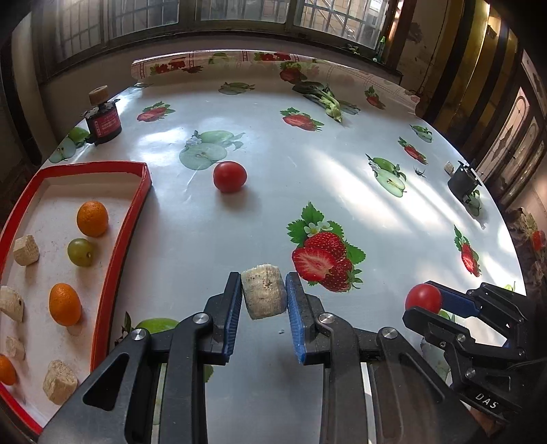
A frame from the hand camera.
(1) What distance is the spot at (x=413, y=84) from the camera at in millimeters? Roughly is fine. Answer in a sentence.
Solution: The camera sees the spot at (x=413, y=84) at a depth of 918 mm.
(2) What distance is the spot at (x=230, y=326) from the camera at in millimeters? Roughly is fine. Answer in a sentence.
Solution: The camera sees the spot at (x=230, y=326) at a depth of 79 mm.
(3) What distance is the spot at (x=276, y=175) from the camera at in millimeters? Roughly is fine. Answer in a sentence.
Solution: The camera sees the spot at (x=276, y=175) at a depth of 239 mm.
